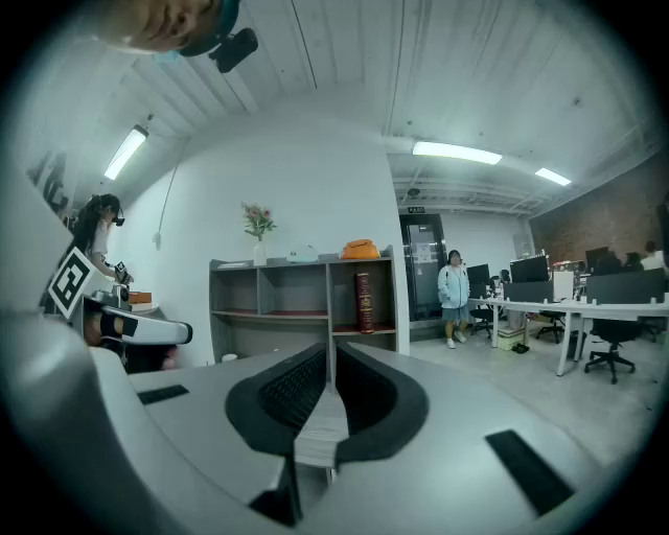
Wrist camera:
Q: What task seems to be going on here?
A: The gripper seems to be facing a shelf unit, perhaps to handle the items on it, but it isn't clear exactly what the task is.
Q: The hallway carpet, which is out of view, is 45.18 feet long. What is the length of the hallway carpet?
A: The hallway carpet is 45.18 feet long.
Q: Depth reading at pixel (431, 169) (cm)? Leave out the unit.
A: 205.7
Q: I'd like the distance from the camera to the person at pixel (454, 293). In cm, please. Leave out the unit.
A: 219.3
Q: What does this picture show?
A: A fisheye view past a gripper's dark-edged jaws shows a grey shelf unit with flowers, an orange bag-like item and a thick red book, with people and desks in the room around it.
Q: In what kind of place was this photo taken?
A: It was taken in an indoor office-like room with white walls, desks and monitors.
